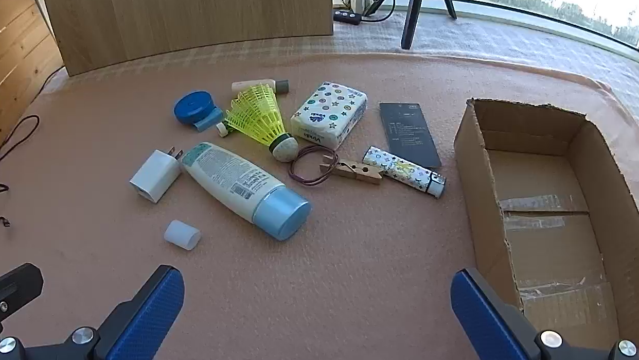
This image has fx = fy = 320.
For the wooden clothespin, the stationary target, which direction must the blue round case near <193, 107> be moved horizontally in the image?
right

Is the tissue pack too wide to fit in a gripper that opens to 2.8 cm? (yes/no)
Yes

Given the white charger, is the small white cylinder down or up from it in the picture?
down

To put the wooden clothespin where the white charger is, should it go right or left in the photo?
left

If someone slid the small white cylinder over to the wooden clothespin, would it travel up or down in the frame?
up

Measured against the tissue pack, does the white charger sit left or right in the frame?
left

